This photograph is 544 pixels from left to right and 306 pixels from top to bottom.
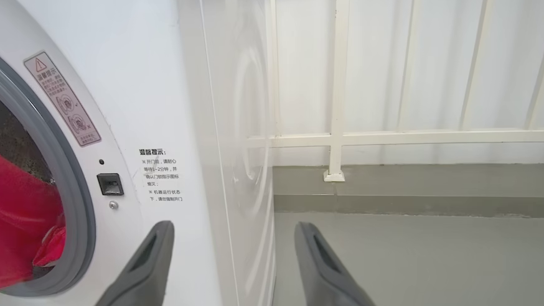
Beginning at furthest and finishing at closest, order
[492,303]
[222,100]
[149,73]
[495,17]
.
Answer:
[495,17]
[492,303]
[222,100]
[149,73]

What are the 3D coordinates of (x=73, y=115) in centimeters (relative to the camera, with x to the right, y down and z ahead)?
(-17.1, -3.4, 24.9)

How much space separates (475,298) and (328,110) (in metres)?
0.775

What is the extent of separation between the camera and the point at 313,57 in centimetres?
122.0

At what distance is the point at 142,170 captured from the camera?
237mm

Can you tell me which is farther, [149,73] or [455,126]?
[455,126]

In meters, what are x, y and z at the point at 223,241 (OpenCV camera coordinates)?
(-0.047, 0.086, 0.287)

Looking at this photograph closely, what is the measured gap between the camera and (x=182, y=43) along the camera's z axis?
21.0 centimetres

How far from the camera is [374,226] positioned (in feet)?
3.453

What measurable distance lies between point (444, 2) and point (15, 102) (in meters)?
1.255

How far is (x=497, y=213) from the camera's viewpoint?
1070mm

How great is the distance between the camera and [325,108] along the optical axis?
1263 millimetres

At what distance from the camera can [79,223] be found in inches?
11.20

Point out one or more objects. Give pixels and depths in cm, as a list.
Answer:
- white railing (337, 69): 113.3 cm

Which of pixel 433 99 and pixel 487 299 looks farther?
pixel 433 99

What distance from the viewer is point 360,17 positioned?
3.914 feet

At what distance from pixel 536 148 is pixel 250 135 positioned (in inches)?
51.28

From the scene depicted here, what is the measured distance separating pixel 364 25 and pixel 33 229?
1184 mm
